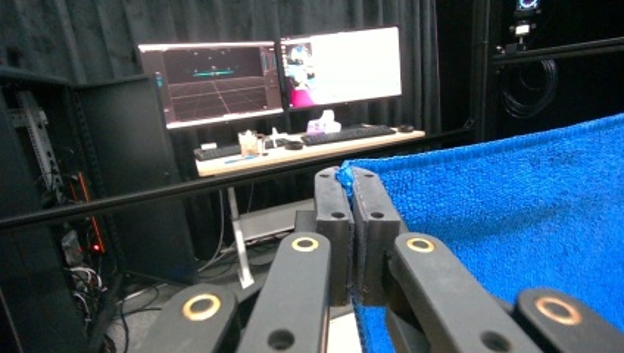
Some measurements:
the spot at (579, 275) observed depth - 0.2 metres
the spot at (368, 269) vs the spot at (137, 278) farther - The spot at (137, 278)
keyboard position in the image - (346, 133)
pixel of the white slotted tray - No white slotted tray in this image
